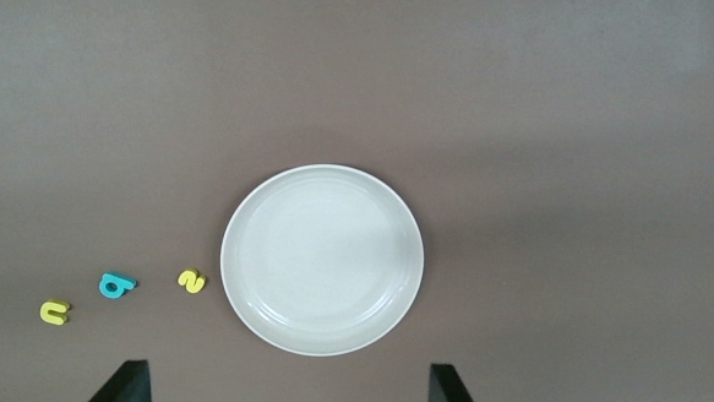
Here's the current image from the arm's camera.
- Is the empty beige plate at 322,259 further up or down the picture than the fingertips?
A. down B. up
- B.
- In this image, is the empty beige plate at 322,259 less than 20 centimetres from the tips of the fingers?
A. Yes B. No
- B.
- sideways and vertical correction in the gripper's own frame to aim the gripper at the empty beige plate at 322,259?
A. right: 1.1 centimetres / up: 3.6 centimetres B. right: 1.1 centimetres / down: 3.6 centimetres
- B.
